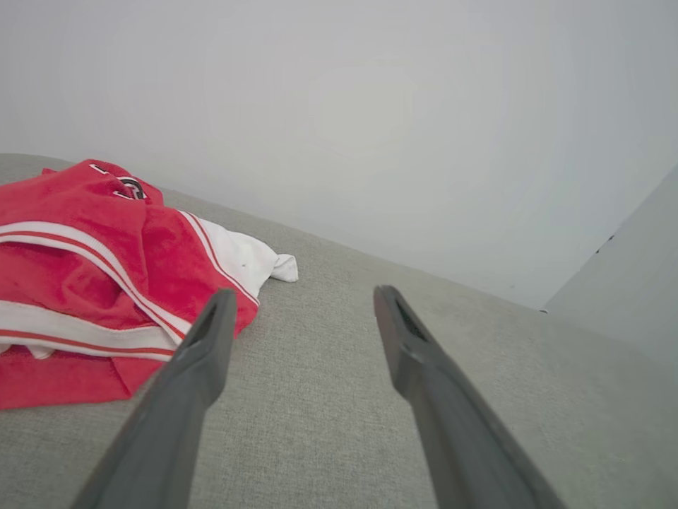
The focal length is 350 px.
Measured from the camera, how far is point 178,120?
49.6 centimetres

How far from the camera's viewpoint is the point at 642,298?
90.3 centimetres

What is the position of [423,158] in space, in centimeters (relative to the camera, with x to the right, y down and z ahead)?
(13.8, -16.0, 58.6)

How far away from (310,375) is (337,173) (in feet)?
1.265

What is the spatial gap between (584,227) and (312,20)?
2.077 ft

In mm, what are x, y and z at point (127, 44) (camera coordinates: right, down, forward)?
(-288, -286, 433)

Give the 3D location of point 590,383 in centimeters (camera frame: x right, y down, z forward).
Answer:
(29.0, 14.9, 42.3)

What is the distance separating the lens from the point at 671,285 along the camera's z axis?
2.917 ft

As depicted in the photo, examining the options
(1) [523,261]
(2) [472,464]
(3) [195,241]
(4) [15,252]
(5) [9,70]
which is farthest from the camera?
(1) [523,261]

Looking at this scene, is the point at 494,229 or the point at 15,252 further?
the point at 494,229

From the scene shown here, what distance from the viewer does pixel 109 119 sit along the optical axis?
0.480 meters

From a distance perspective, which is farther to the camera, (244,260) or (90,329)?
(244,260)

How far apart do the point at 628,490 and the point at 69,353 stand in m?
0.454

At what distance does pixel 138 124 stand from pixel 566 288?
95.0 centimetres

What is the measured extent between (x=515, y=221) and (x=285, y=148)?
0.452 metres

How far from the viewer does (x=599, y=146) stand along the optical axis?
624 millimetres

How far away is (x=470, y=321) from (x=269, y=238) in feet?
0.853

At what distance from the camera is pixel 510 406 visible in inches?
13.12

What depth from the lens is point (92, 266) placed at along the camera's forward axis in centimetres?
19.3

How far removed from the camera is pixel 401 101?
0.531m

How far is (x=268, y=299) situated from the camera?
0.320 metres

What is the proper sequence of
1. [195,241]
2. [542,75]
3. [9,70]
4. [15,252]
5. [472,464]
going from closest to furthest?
[472,464]
[15,252]
[195,241]
[9,70]
[542,75]

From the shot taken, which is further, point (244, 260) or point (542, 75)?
point (542, 75)
